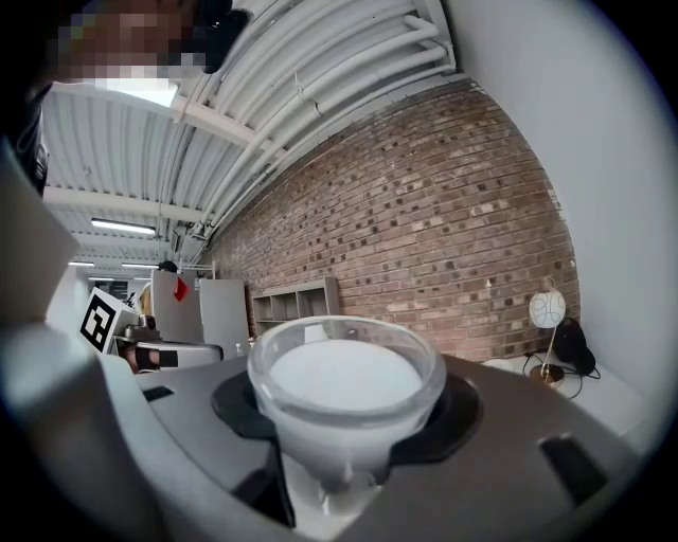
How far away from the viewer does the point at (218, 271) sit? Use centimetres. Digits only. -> 249.4
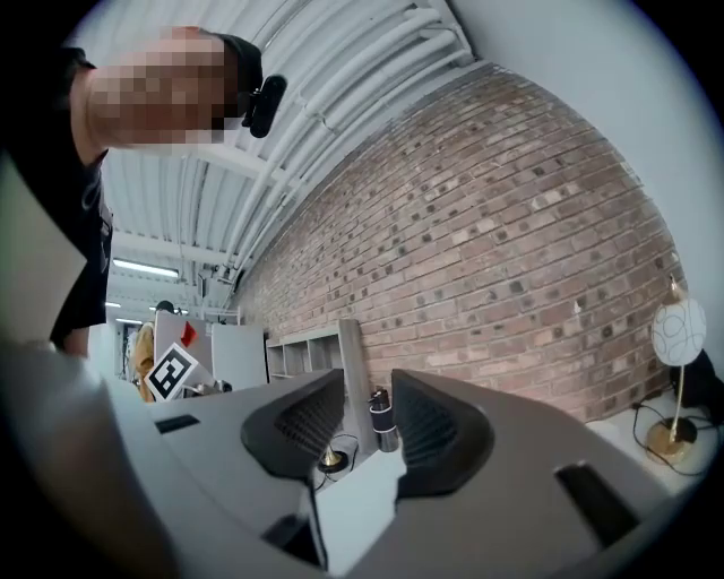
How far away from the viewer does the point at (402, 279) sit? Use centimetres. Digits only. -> 72.4
